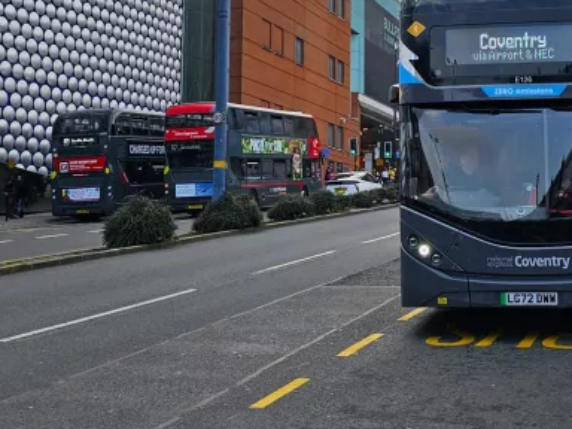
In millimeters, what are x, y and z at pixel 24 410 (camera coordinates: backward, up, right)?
(-7498, -1292, -1721)

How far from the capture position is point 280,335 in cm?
1039

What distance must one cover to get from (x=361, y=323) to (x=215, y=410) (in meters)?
3.99

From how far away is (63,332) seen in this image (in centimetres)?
1115

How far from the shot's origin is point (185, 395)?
7.76 meters

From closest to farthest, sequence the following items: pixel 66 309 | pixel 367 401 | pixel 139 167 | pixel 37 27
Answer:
pixel 367 401 < pixel 66 309 < pixel 139 167 < pixel 37 27

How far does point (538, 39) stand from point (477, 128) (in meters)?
1.02

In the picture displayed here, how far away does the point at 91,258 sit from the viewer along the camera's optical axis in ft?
66.0

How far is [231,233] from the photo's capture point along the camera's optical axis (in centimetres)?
2636

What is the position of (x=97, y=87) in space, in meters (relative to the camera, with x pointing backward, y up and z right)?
(-49.90, 5.96, -8.65)

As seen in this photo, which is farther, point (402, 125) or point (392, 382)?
point (402, 125)

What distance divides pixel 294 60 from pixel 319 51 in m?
5.98

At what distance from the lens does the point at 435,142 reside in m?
9.89

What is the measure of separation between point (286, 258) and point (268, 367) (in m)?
10.5

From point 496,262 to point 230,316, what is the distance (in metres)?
3.53

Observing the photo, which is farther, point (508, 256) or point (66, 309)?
point (66, 309)

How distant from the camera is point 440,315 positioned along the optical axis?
1144 cm

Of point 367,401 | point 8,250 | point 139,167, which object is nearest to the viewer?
point 367,401

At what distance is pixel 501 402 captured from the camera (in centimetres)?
706

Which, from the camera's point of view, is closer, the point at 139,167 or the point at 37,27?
the point at 139,167

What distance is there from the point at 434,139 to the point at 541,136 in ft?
3.36

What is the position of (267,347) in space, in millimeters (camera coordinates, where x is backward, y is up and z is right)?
(-9709, -1189, -149)

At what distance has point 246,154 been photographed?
120ft
